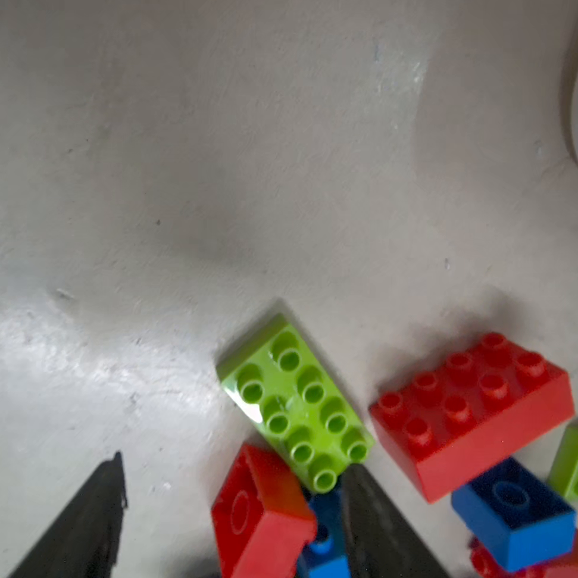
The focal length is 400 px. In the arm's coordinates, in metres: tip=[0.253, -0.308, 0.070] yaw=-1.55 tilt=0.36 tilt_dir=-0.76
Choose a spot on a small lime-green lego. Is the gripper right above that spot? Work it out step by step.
Small lime-green lego: at (277, 382)
Where the gripper would land: (200, 376)
Offset right in the picture ≈ 0.026 m
Offset up in the picture ≈ -0.001 m
Picture right, in the arm's axes = (cos(yaw), sin(yaw)) = (cos(-1.55), sin(-1.55)) = (0.021, -1.000)
Picture up, in the arm's axes = (-sin(yaw), cos(yaw)) = (1.000, 0.021)
Move = offset right × picture right + offset up × picture up = 0.026 × (0.021, -1.000) + (-0.001) × (1.000, 0.021) = (0.000, -0.026) m
New position = tip + move = (0.253, -0.308) + (0.000, -0.026) = (0.253, -0.334) m
Distance to move = √(0.000² + (-0.026)²) = 0.026 m
Lined up (within 0.02 m)? 0.026 ≥ 0.02, so no
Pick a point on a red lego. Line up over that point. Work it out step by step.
Red lego: at (475, 409)
Where the gripper would land: (200, 376)
Offset right in the picture ≈ 0.098 m
Offset up in the picture ≈ -0.012 m
Picture right, in the arm's axes = (cos(yaw), sin(yaw)) = (cos(-1.55), sin(-1.55)) = (0.021, -1.000)
Picture up, in the arm's axes = (-sin(yaw), cos(yaw)) = (1.000, 0.021)
Move = offset right × picture right + offset up × picture up = 0.098 × (0.021, -1.000) + (-0.012) × (1.000, 0.021) = (-0.010, -0.098) m
New position = tip + move = (0.253, -0.308) + (-0.010, -0.098) = (0.243, -0.406) m
Distance to move = √((-0.010)² + (-0.098)²) = 0.099 m
Lined up before moving (within 0.02 m)? 0.099 ≥ 0.02, so no
